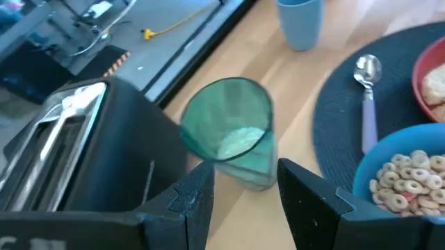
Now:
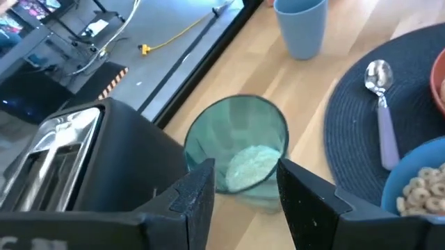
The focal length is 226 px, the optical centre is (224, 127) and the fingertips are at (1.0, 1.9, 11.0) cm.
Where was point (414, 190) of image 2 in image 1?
[386, 173]
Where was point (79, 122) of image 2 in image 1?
[86, 96]
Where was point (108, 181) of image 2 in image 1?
[110, 151]
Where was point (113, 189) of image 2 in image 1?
[115, 158]
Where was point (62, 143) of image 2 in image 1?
[70, 114]
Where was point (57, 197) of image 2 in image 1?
[63, 163]
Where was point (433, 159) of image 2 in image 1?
[405, 147]
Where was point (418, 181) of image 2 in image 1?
[390, 166]
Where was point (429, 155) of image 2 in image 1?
[400, 143]
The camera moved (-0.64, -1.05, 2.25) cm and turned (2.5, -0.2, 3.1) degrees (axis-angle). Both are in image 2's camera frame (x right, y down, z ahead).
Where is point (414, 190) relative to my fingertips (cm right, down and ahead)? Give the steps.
Same point in image 1: (386, 173)
Lens distortion: small
With the camera's turn undone = (386, 173) rotated by (-2.5, 0.2, -3.1) degrees = (391, 174)
Parallax in x = 391 - 414 = -23 px
Pixels from centre = 391 - 224 = 167 px
Depth = (focal length · move right - pixels from centre · move ahead) / parallax = (226 · (-0.64) - 167 · 2.25) / (-23) = (-144.64 - 375.75) / (-23) = -520.39 / (-23) = 22.6 cm
Right of the camera ≈ 19.3 cm
Down from the camera ≈ 6.5 cm
Offset = (right, down, depth) - fingertips = (19.3, 6.5, 22.6) - (1.0, 1.9, 11.0) = (18.3, 4.6, 11.6) cm
Between the fingers? no
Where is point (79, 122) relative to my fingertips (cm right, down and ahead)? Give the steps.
Same point in image 1: (86, 96)
Lens distortion: small
With the camera's turn undone = (86, 96) rotated by (-2.5, 0.2, -3.1) degrees = (86, 113)
Parallax in y = 113 - 122 = -9 px, too small to triangulate
Depth by eye ≈ 23.6 cm
Right of the camera ≈ -15.3 cm
Down from the camera ≈ -0.5 cm
Offset = (right, down, depth) - fingertips = (-15.3, -0.5, 23.6) - (1.0, 1.9, 11.0) = (-16.3, -2.4, 12.6) cm
Between the fingers? no
